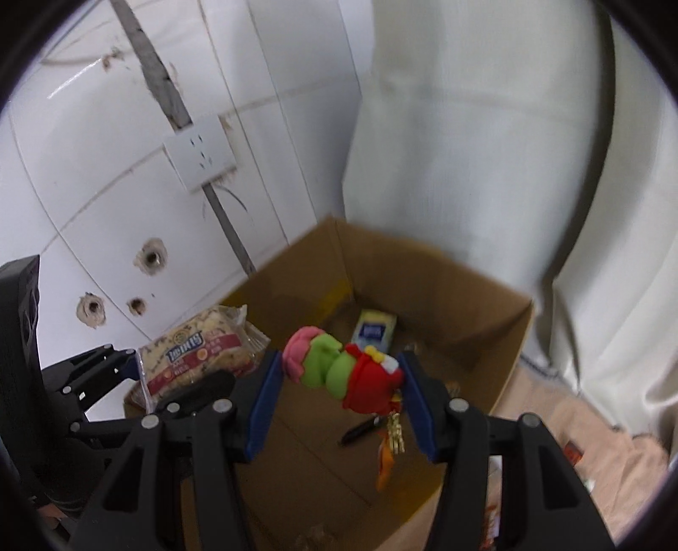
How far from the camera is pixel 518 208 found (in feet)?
0.419

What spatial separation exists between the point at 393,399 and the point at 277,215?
357 mm

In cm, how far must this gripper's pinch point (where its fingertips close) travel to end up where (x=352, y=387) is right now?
3.3

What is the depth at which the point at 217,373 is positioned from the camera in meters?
0.126

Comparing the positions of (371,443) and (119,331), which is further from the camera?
(119,331)

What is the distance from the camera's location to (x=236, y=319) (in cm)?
16.2

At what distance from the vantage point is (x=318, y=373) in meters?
0.104

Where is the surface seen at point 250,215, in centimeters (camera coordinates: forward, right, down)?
(36.7, -13.5, -11.0)

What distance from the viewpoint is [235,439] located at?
0.201 feet

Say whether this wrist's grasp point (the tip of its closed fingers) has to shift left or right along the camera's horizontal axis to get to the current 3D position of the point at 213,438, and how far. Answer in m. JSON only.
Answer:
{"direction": "left", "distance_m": 0.035}

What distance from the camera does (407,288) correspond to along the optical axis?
0.230 m

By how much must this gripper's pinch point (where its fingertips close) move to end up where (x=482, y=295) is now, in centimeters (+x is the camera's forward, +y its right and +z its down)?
(2.7, 9.3, -3.2)

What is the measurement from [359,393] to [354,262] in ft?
0.661

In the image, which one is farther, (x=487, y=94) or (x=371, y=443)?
(x=371, y=443)

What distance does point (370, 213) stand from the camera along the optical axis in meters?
0.237

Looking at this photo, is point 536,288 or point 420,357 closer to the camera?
point 536,288

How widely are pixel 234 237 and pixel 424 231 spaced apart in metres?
0.289

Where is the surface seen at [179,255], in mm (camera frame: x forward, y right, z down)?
(328, -233, -48)

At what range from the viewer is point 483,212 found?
0.146 meters

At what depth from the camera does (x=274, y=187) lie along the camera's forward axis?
366 mm

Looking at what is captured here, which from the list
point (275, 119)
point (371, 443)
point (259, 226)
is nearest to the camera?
point (371, 443)

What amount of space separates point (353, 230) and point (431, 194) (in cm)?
10.0

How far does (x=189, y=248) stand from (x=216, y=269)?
0.192ft

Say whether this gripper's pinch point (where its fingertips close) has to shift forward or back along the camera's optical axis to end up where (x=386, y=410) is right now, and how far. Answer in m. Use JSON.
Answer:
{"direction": "back", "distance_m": 0.030}

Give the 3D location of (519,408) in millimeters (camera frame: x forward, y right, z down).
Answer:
(191, 175, 117)

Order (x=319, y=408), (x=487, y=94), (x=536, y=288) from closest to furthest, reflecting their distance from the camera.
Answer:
(x=487, y=94) < (x=536, y=288) < (x=319, y=408)

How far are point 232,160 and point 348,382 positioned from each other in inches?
13.11
